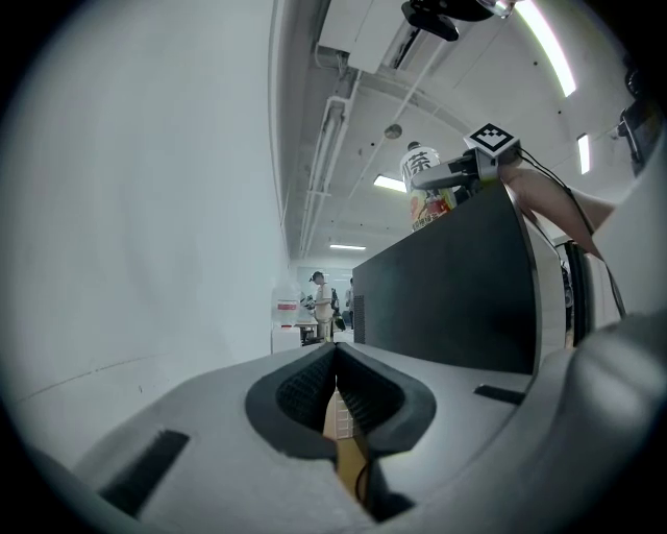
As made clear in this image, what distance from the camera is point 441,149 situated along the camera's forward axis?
2.196 metres

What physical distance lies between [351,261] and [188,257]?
18.707 feet

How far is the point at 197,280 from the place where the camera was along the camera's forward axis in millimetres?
323

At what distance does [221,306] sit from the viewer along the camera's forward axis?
0.459 m

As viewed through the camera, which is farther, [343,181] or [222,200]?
[343,181]

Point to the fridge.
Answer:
[447, 292]

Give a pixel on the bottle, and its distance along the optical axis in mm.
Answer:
(421, 160), 220 mm

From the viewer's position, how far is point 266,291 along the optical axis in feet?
4.481

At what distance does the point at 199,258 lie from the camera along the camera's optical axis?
33.0 cm

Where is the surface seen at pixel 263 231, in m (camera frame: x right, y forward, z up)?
(-0.529, 1.112, 0.263)

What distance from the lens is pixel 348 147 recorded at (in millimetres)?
2418

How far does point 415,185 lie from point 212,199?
49.5cm

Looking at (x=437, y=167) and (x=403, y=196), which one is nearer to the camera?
(x=437, y=167)

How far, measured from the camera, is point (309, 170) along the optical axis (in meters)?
2.797

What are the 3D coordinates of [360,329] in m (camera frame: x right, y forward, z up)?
(0.060, 0.336, -0.142)

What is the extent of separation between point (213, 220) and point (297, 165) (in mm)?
2889

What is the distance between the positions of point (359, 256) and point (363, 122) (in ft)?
14.595

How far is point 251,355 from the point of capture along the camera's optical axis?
78.9cm
